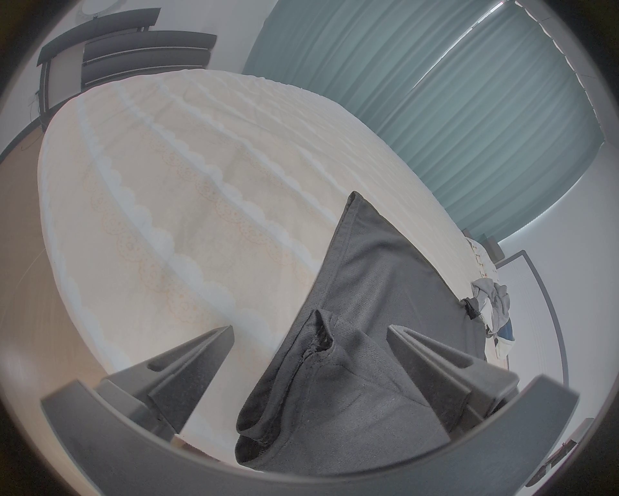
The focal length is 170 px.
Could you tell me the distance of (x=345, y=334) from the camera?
12.4 centimetres

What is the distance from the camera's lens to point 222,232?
125 mm

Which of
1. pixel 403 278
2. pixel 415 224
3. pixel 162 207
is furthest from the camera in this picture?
pixel 415 224

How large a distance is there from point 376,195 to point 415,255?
0.145 m

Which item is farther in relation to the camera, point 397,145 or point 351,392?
point 397,145

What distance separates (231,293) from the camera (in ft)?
0.354

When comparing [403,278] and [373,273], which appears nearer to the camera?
[373,273]

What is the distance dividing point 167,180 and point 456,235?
118.9 cm

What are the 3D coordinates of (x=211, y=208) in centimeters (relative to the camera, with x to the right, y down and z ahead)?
(-8.2, -3.4, 12.7)

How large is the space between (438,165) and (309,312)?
172.4 centimetres

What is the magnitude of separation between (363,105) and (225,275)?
172.6 centimetres

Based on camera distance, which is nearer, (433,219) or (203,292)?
(203,292)

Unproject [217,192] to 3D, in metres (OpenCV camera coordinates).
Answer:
(-0.082, -0.050, 0.137)

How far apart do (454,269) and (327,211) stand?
0.513 metres

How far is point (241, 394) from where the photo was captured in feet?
0.259

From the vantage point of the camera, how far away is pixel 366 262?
189 mm

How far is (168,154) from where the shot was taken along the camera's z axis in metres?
0.123

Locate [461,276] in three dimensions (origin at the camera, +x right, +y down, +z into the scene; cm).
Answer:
(52.4, 9.8, 44.6)

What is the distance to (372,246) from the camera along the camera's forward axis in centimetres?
21.0

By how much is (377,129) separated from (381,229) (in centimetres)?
150.0

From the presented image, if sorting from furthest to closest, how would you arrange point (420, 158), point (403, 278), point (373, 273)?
point (420, 158)
point (403, 278)
point (373, 273)

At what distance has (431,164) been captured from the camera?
1.175 meters

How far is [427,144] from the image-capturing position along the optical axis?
1.100 metres
